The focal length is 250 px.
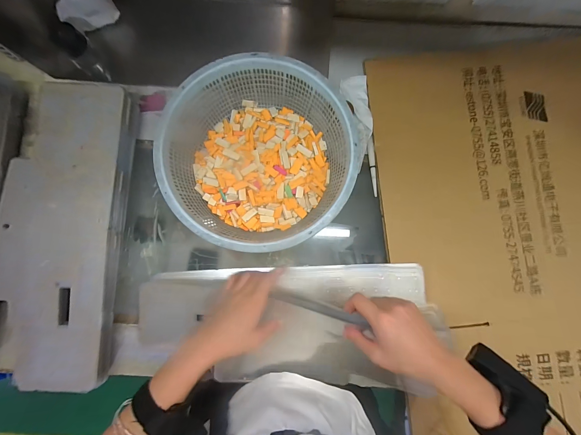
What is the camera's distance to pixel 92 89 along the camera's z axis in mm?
374

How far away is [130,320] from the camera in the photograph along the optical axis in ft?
1.319

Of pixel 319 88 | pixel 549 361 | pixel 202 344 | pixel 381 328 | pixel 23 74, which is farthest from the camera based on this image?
pixel 23 74

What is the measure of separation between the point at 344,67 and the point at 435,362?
0.449m

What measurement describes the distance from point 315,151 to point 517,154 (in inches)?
12.98

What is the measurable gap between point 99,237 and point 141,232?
7.5 cm

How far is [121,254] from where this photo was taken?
1.323 feet

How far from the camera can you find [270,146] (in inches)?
15.80

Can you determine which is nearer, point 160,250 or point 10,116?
point 10,116

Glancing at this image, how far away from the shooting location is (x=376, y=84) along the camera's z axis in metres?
0.511

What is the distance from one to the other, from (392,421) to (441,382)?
8.77 inches

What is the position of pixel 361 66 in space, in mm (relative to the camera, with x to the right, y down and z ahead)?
(122, -260, 435)

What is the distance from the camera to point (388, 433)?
39.5 cm

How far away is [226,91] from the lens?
1.237 feet

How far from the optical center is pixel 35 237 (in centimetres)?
35.9

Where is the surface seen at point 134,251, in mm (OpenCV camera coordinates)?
(-257, 57, 416)

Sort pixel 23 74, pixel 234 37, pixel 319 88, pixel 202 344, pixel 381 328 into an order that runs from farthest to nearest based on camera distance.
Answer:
pixel 234 37 > pixel 23 74 > pixel 319 88 > pixel 202 344 > pixel 381 328

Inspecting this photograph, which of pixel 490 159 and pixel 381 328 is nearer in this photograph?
pixel 381 328

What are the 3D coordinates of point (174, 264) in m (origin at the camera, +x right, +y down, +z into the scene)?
(-0.287, 0.116, 0.629)

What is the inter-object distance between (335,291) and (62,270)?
15.42 inches

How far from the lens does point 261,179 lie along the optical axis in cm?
38.4

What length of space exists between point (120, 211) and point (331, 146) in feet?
1.104

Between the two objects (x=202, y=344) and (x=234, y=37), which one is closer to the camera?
(x=202, y=344)
